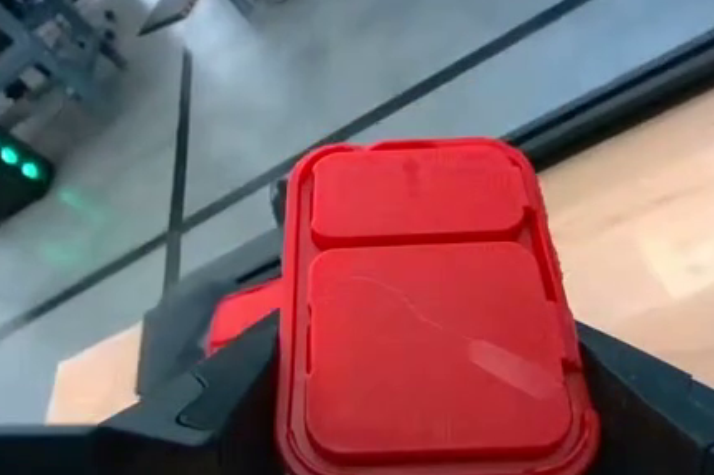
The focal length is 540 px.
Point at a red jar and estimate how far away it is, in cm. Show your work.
Location: (433, 318)
Edges: (280, 339), (575, 330)
Apparent span = √((575 − 280)² + (339 − 330)²) = 295 px
Real span ≈ 4.7 cm
Depth = focal length × real span ÷ apparent span = 540 × 4.7 ÷ 295 = 8.6 cm
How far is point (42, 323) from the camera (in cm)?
232.3
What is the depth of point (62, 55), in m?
3.140
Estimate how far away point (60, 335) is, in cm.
219.2
